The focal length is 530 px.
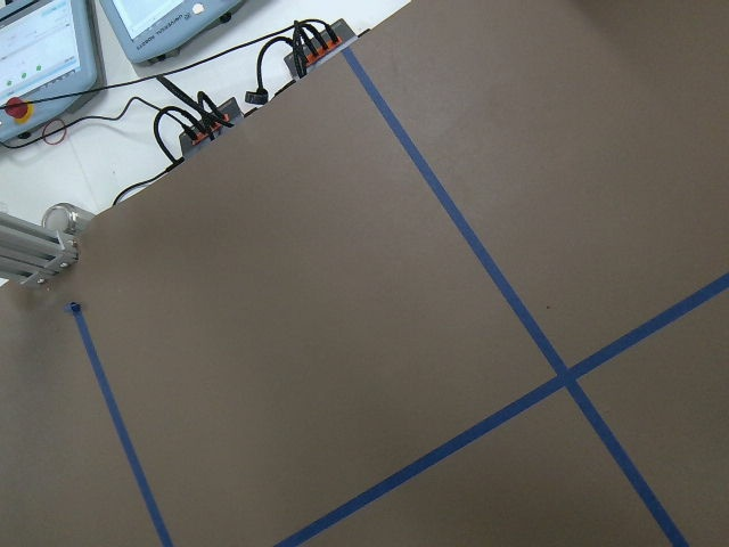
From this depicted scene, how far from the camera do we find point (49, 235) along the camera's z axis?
55.7 cm

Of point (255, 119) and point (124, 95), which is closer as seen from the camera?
point (255, 119)

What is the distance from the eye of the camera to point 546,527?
423 millimetres

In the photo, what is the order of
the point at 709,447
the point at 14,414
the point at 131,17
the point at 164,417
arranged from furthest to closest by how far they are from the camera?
the point at 131,17
the point at 14,414
the point at 164,417
the point at 709,447

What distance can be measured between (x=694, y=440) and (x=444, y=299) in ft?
0.738

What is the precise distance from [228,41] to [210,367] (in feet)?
1.533

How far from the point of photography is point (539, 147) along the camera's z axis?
1.610 feet

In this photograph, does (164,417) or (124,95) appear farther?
(124,95)

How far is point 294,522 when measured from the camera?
474 millimetres

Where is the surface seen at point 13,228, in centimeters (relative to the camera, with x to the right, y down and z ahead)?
(-34.7, -4.3, 51.7)

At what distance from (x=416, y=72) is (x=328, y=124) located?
10.5 cm

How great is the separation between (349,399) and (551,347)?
0.610 ft

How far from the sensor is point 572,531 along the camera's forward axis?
417 millimetres

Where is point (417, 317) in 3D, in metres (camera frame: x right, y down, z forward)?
(0.048, 0.042, 0.486)

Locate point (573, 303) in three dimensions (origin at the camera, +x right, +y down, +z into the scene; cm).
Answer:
(17.9, 2.7, 45.4)

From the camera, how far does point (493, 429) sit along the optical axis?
1.472 feet

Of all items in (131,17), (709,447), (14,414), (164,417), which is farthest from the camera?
(131,17)

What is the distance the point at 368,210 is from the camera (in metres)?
0.521

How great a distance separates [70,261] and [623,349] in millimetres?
570

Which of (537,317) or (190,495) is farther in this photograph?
(190,495)

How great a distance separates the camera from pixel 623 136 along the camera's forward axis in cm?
47.4

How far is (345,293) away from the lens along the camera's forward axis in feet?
1.668

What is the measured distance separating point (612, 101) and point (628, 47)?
0.057m
